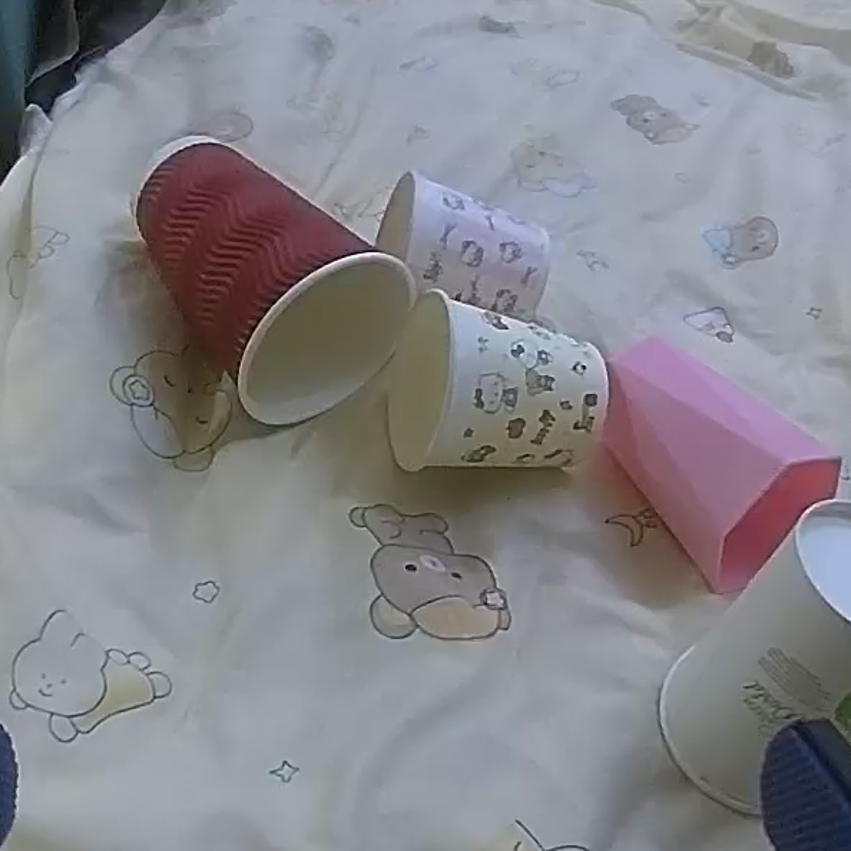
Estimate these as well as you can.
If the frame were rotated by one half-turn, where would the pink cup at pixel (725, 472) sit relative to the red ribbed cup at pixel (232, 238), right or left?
left
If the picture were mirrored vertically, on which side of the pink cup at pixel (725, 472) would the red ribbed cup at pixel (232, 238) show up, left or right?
left
